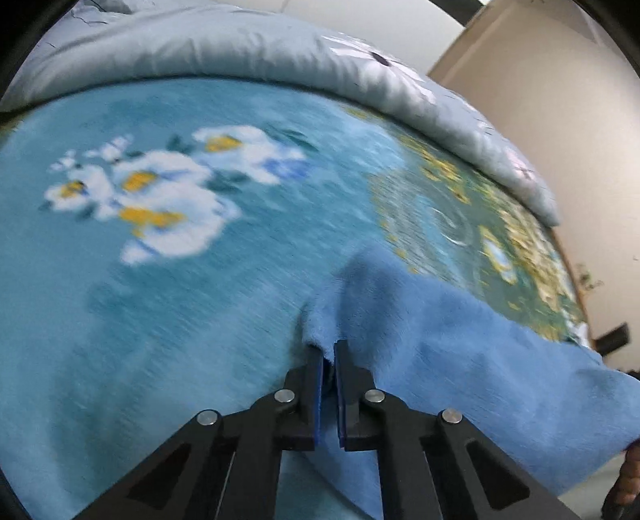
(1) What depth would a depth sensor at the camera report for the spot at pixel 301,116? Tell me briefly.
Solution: 248 mm or so.
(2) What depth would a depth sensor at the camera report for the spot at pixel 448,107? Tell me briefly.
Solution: 349 mm or so.
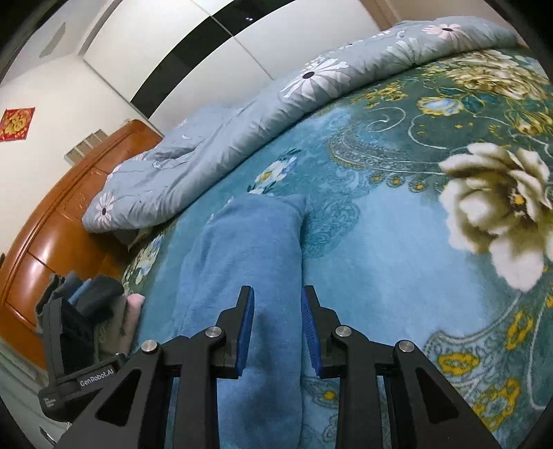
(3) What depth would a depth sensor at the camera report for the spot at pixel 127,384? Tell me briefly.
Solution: 48 mm or so.
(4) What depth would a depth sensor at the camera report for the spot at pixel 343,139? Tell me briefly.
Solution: 303 mm or so.
